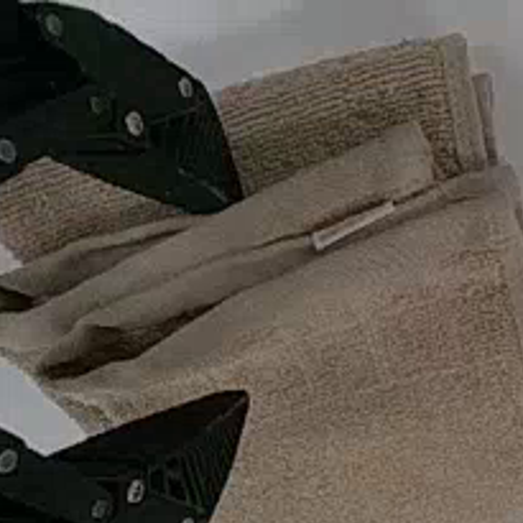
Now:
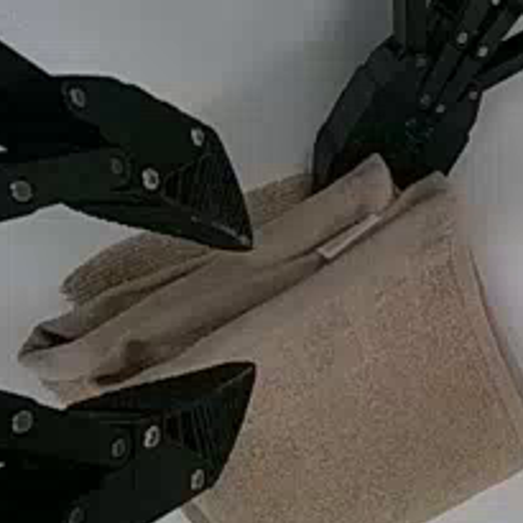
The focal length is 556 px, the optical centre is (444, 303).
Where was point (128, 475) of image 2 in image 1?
on the gripper
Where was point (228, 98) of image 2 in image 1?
out of view
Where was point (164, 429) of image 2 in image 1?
on the gripper
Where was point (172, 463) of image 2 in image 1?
on the gripper
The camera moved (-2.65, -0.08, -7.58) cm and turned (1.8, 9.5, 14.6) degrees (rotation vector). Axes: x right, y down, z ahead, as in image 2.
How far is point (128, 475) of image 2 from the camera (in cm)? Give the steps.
Same point in image 1: it moves with the camera, so can't triangulate
Estimated depth ≈ 13.2 cm
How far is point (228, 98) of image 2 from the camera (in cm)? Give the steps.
Same point in image 1: out of view, so can't triangulate
Estimated depth ≈ 23.7 cm
